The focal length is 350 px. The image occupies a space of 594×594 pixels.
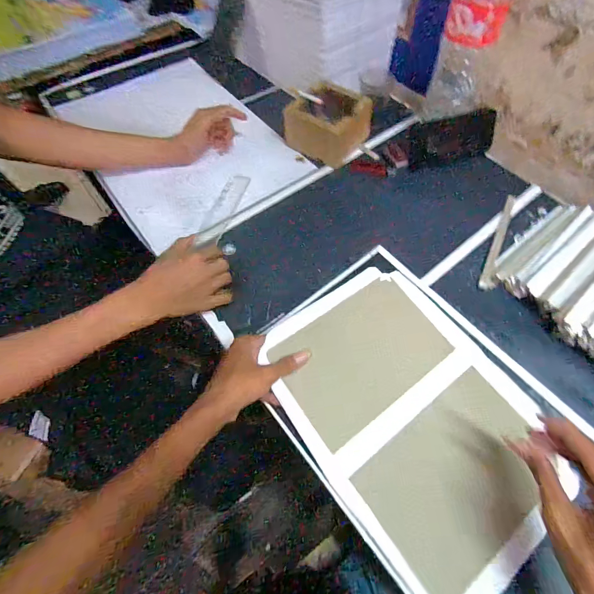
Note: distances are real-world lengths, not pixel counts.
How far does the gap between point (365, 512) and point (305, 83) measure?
29.56 inches

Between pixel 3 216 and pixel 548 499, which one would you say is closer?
pixel 548 499

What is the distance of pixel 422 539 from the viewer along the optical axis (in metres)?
0.372

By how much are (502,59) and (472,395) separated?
1.912ft

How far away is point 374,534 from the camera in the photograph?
37.3 centimetres

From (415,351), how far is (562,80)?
20.15 inches

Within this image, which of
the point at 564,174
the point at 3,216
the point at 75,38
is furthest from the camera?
the point at 75,38

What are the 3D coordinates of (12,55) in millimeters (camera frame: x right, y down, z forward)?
(-599, -517, 770)

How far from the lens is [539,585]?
33.5cm

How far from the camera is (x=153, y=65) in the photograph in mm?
803

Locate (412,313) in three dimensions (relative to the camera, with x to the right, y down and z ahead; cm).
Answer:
(16.7, 2.2, 47.7)

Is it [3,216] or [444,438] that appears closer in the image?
[444,438]

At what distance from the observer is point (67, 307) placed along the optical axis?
591mm

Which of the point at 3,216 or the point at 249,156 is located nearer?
the point at 3,216

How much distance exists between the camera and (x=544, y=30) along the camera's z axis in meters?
0.495

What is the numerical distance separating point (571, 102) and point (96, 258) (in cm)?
84.8

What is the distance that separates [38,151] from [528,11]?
80.2 cm

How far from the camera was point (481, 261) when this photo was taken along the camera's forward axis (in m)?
0.507

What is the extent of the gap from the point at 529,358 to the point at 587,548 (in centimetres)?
23.7

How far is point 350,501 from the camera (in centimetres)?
38.6

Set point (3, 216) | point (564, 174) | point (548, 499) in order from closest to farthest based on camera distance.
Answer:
point (548, 499) < point (3, 216) < point (564, 174)

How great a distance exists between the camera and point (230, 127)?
0.643 metres

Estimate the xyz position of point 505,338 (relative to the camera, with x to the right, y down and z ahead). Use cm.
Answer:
(29.4, 5.7, 46.3)
